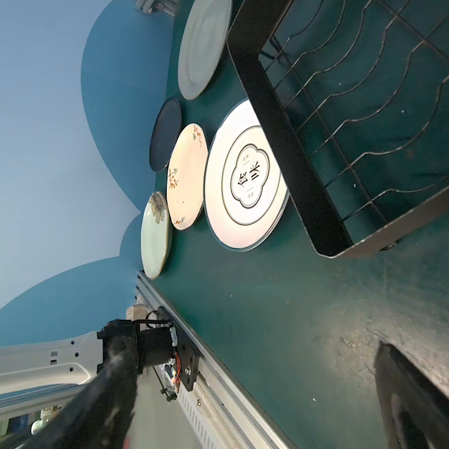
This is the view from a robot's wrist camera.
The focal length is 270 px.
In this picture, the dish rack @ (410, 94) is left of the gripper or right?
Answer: I'd say right.
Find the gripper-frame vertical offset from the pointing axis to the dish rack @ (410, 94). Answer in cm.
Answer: You'd move 6.8 cm up.
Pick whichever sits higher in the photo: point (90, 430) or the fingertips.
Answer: The fingertips are higher in the photo.
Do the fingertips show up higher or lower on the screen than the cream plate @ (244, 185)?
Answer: The fingertips are lower in the 2D image.
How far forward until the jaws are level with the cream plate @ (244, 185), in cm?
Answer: Around 30.0 cm to go.
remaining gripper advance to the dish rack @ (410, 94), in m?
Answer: Around 0.171 m forward.
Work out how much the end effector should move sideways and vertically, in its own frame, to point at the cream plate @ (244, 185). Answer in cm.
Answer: Shift 0.1 cm left and 5.6 cm down.
